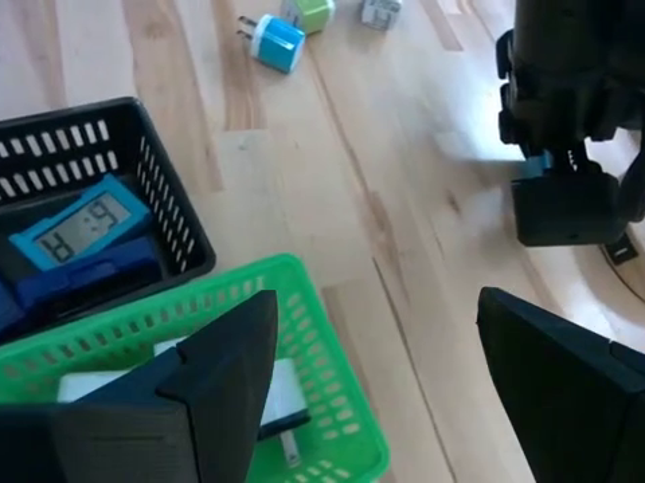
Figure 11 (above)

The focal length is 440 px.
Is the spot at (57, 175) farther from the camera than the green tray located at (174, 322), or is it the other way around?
the spot at (57, 175)
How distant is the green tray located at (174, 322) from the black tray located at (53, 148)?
around 12.0 centimetres
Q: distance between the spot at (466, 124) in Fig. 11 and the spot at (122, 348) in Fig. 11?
around 32.2 centimetres
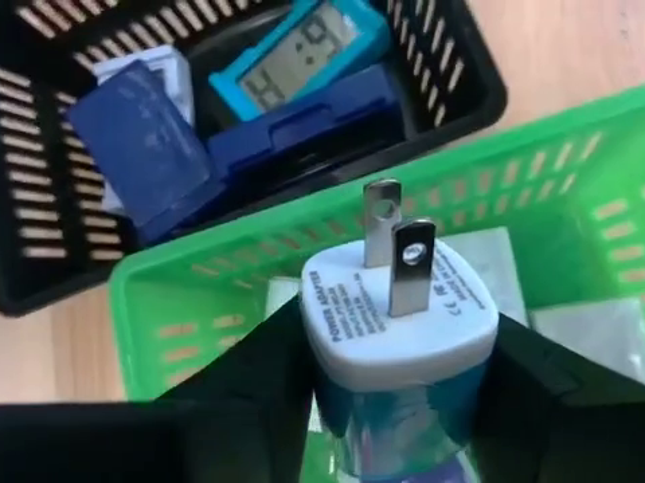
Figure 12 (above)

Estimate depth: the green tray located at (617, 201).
around 12.1 centimetres
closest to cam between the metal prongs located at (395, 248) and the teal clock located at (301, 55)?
the metal prongs
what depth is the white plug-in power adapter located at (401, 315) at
around 6.7 centimetres
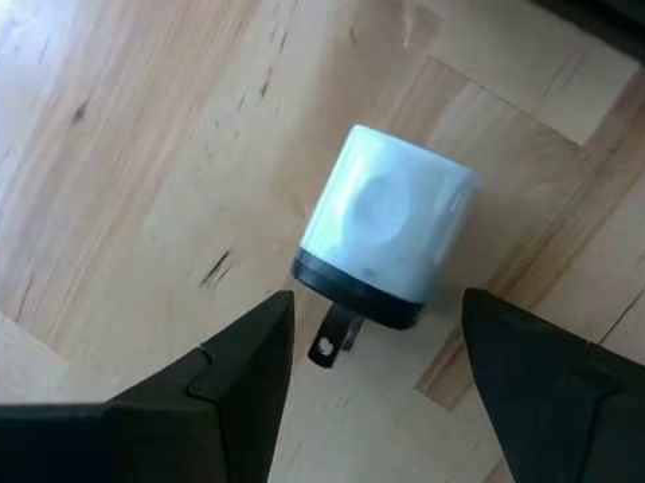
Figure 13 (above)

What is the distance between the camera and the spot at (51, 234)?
around 13.4 centimetres
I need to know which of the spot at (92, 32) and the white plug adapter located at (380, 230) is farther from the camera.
the spot at (92, 32)
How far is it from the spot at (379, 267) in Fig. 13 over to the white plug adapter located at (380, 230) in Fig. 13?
around 0.7 centimetres
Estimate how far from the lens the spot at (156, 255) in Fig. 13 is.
around 12.7 centimetres
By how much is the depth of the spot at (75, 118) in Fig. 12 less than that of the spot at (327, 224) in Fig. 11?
14.7 centimetres
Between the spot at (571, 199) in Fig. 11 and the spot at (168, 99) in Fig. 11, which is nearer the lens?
the spot at (571, 199) in Fig. 11
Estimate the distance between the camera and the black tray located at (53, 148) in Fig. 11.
around 24.5 centimetres
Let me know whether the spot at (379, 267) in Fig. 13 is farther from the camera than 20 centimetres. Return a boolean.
false
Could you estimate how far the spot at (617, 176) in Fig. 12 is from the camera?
around 11.6 centimetres
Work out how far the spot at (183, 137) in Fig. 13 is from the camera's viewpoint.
around 12.1 centimetres
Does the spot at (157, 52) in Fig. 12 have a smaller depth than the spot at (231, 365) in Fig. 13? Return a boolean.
false
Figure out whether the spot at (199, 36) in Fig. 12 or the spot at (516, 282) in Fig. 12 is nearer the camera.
the spot at (516, 282) in Fig. 12
